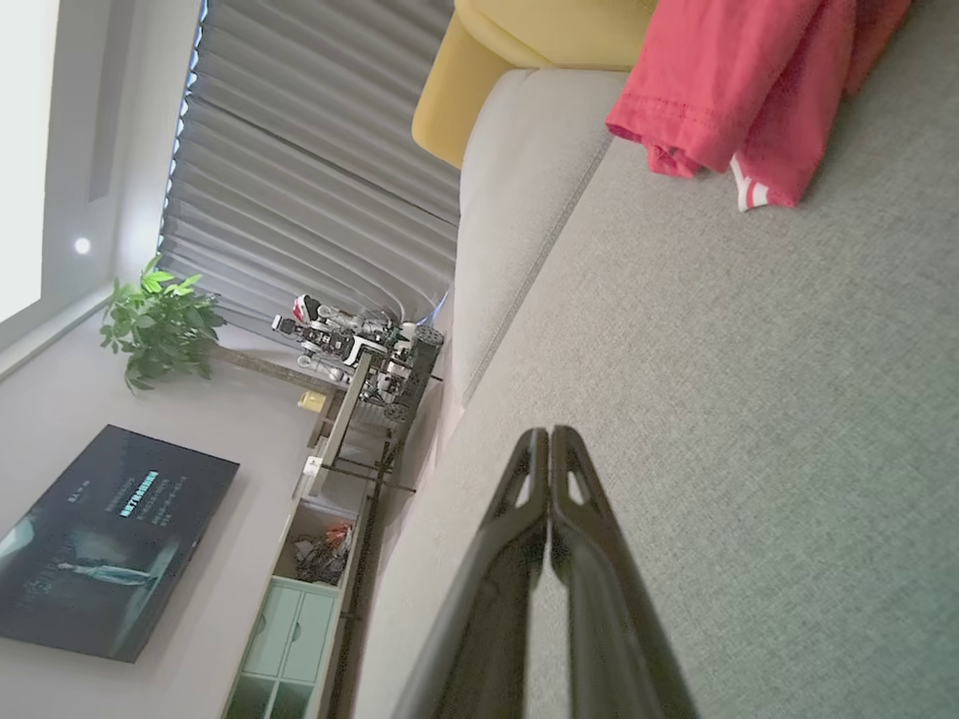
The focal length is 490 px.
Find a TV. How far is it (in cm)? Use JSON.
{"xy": [68, 587], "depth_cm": 211.4}
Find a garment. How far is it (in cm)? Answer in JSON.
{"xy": [752, 63], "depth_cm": 16.8}
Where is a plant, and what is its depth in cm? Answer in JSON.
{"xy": [162, 318], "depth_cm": 316.4}
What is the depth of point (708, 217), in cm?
23.5
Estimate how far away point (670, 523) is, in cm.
20.1
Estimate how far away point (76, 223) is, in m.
3.070
